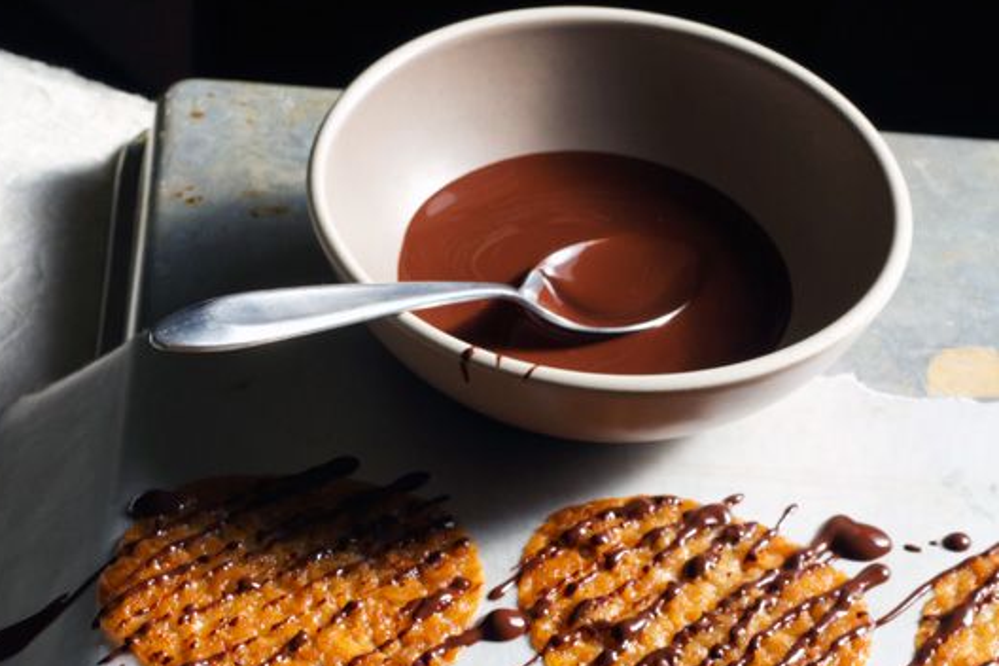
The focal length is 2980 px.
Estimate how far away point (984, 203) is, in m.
0.84
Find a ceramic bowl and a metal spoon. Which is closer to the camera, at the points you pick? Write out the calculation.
Ceramic bowl: at (627, 116), depth: about 78.9 cm
Metal spoon: at (394, 297), depth: about 71.5 cm
Depths: 71.5 < 78.9
Closer to the camera: metal spoon
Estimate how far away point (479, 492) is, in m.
0.75
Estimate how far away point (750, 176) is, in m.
0.78
